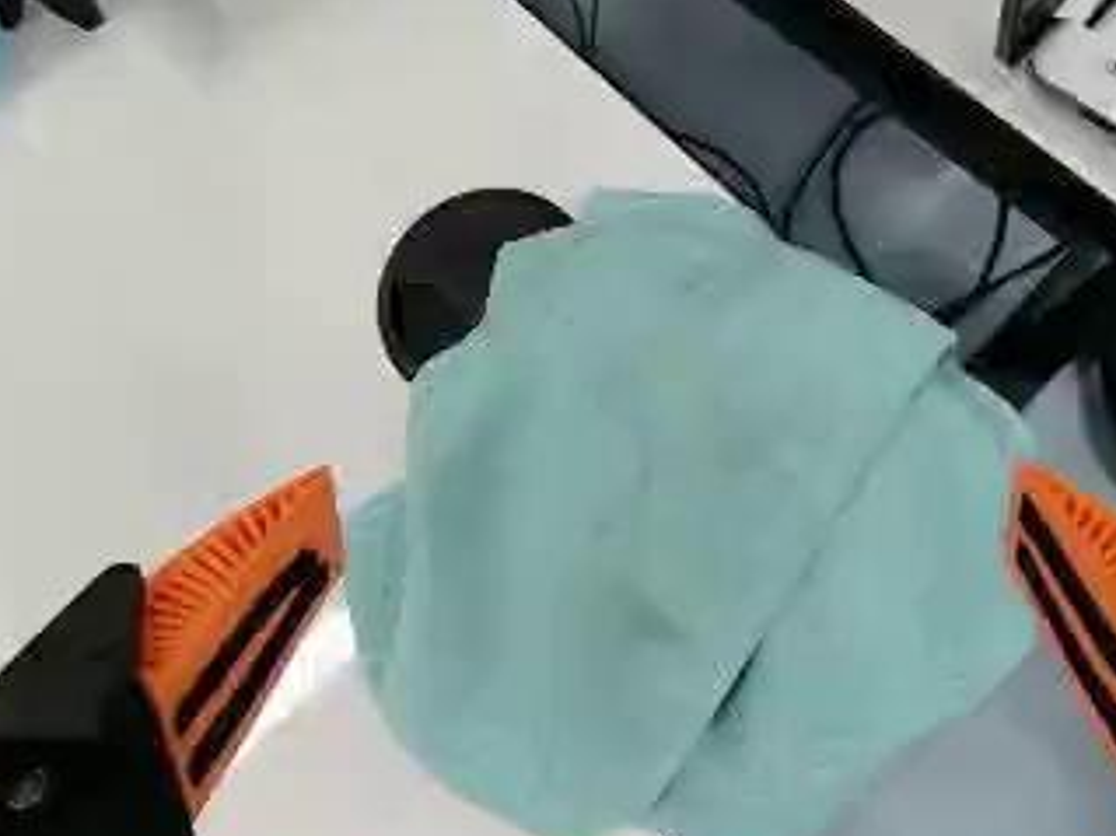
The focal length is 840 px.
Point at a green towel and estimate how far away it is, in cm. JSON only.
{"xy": [680, 564], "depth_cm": 24.8}
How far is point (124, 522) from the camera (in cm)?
32.3
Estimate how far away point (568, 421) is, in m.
0.261
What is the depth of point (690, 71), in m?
1.216
